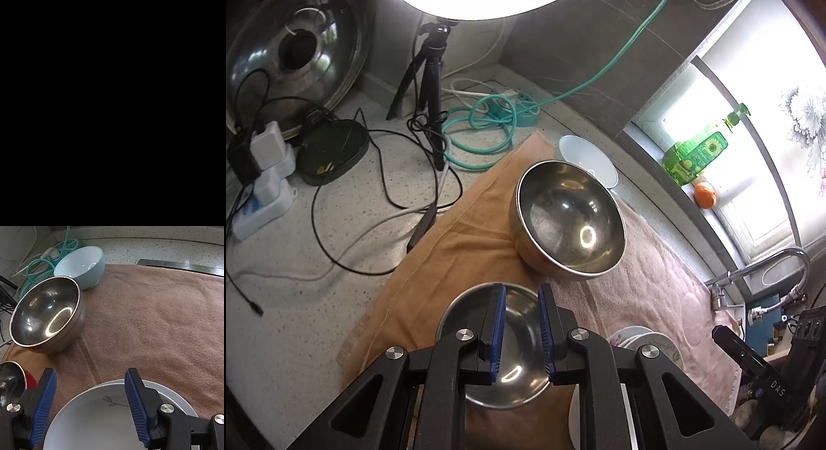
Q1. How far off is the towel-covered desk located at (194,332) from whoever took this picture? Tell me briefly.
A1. About 25.6 centimeters from the camera.

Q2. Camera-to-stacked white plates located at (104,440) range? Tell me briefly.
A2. That's 22.0 centimeters.

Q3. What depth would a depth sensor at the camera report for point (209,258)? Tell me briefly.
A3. That's 35.7 centimeters.

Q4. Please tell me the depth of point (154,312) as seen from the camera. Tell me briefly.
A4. The depth is 29.8 centimeters.

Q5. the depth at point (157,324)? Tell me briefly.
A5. Looks like 28.5 centimeters.

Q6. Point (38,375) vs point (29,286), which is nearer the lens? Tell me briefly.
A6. Going with point (38,375).

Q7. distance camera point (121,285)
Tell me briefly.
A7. The camera is 35.3 centimeters from point (121,285).

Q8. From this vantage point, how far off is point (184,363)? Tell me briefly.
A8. Roughly 23.9 centimeters.

